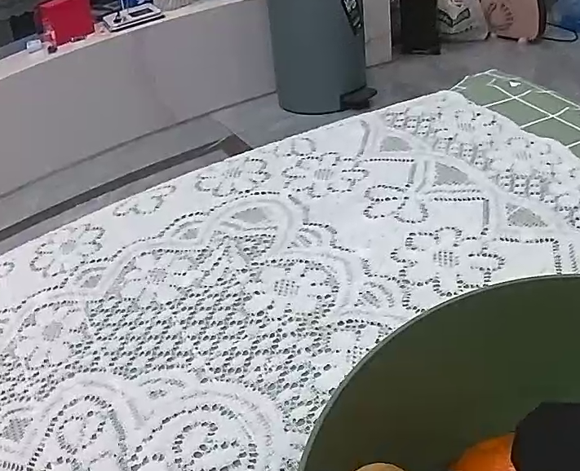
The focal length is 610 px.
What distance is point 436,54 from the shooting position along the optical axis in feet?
6.410

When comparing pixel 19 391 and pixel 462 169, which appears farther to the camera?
pixel 462 169

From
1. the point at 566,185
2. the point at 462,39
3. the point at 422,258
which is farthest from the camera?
the point at 462,39

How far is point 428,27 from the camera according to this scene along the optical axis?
192.0 cm

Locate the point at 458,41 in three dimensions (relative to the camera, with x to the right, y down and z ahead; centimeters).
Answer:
(56.8, -70.5, 203.4)

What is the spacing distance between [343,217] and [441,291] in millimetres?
101

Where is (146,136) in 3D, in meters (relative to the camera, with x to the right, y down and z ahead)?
(-0.399, -0.280, 1.646)

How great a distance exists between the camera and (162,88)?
1610 millimetres

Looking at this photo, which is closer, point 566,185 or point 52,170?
point 566,185

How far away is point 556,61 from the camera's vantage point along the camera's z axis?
185.5cm

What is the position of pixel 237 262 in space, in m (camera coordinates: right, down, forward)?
(-0.033, 0.017, 0.381)

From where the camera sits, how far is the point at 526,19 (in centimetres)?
197.9

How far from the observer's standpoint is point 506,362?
21.4cm

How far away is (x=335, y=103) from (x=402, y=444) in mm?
1487

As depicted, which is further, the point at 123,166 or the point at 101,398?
the point at 123,166

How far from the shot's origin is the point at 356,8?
1.500 meters

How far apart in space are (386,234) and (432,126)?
6.63 inches

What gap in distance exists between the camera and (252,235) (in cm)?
40.7

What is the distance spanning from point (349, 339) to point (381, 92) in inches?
58.25

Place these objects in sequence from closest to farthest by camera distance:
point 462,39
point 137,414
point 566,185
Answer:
point 137,414 → point 566,185 → point 462,39

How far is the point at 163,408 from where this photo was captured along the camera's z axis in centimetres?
29.1

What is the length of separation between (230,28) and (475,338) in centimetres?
155.1

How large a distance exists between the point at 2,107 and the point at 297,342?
138.9 cm
